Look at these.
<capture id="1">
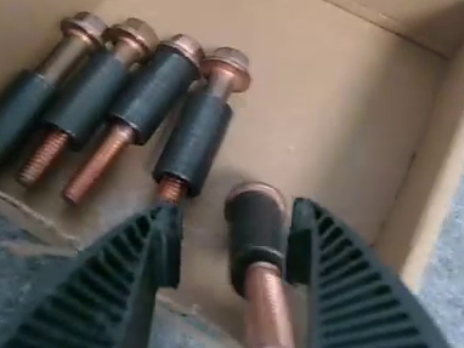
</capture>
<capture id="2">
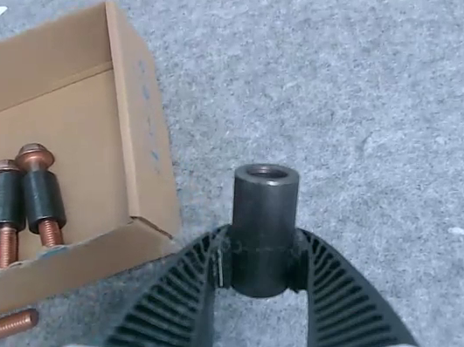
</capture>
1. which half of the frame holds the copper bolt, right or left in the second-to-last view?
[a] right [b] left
[b] left
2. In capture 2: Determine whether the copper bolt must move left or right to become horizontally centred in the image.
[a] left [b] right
[b] right
